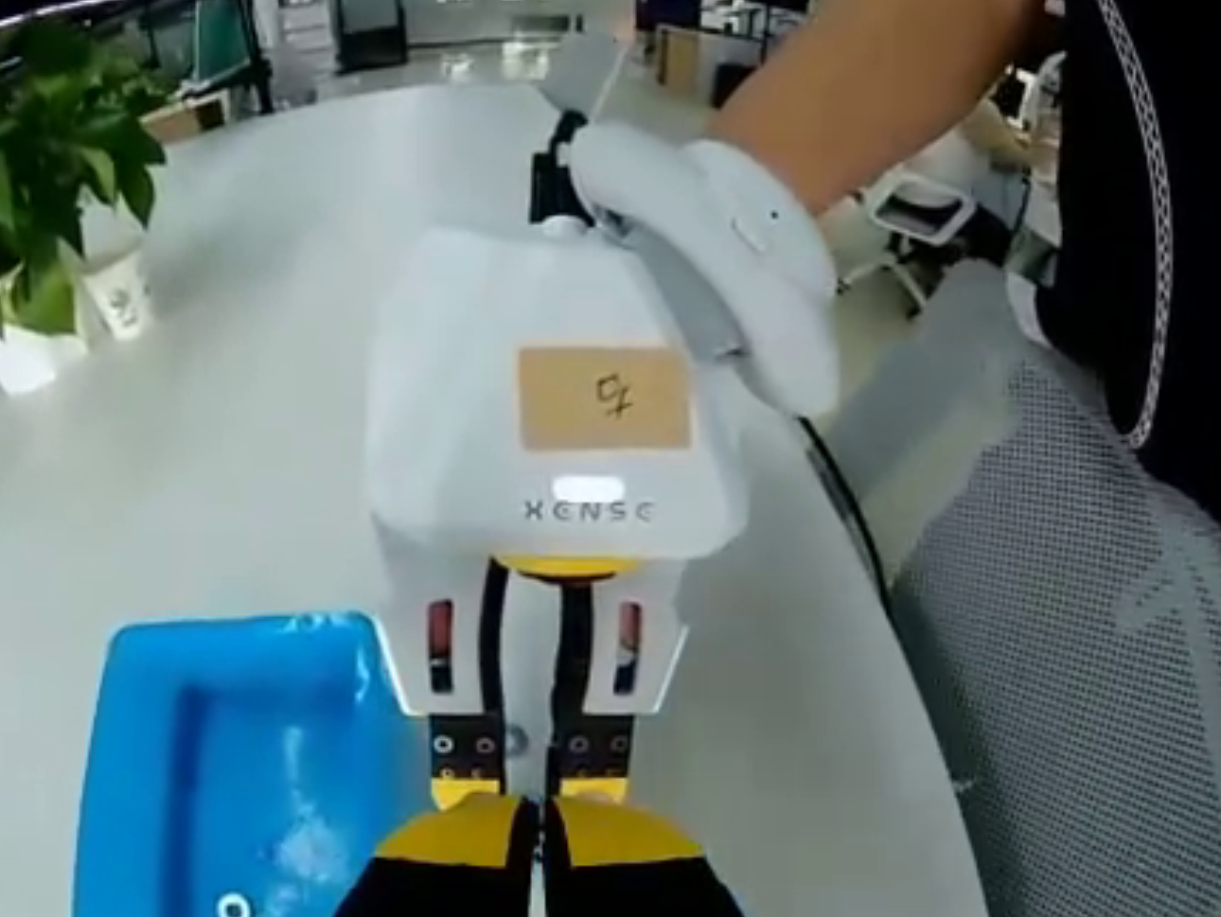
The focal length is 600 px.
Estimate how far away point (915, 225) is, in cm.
154.5
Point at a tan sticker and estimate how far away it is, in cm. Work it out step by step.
Location: (589, 396)
Opposite edges: (521, 398), (688, 398)
Size in the image = 688 - 521 = 167 px
Actual size: about 2.4 cm
Depth = focal length * actual size / size in the image = 600 * 2.4 / 167 = 8.6 cm
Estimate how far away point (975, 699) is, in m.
0.233
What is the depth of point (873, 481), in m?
0.316
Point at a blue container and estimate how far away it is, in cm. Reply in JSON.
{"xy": [254, 759], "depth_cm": 22.5}
